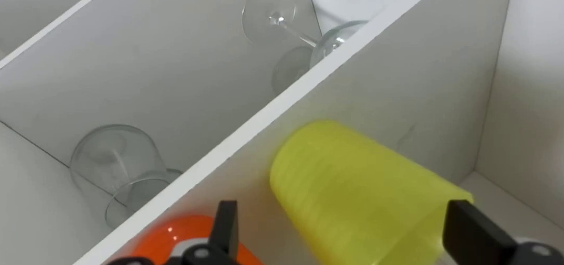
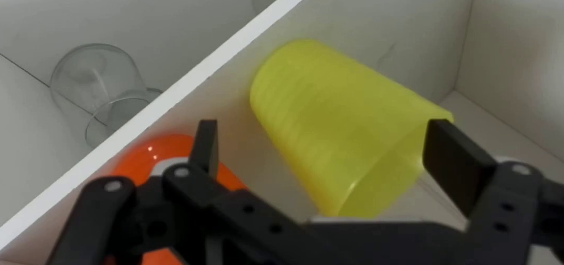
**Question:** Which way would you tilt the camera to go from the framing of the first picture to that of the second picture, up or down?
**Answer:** Down.

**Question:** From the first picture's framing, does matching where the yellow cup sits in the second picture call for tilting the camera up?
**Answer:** No.

